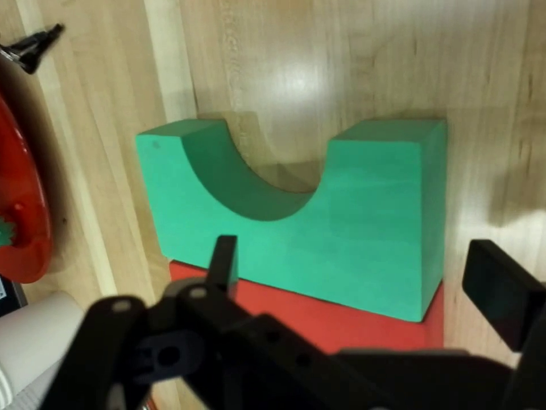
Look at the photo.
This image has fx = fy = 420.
Operator: How far away from the viewer does the desk @ x=481, y=68 sit?
Robot: Roughly 15.4 centimeters.
Operator: Work out how far the green block @ x=311, y=244 is from the red block @ x=358, y=325.
Robot: The distance is about 4.2 centimeters.
Operator: Distance of the red block @ x=358, y=325 from the lens?
Robot: I'd say 18.7 centimeters.
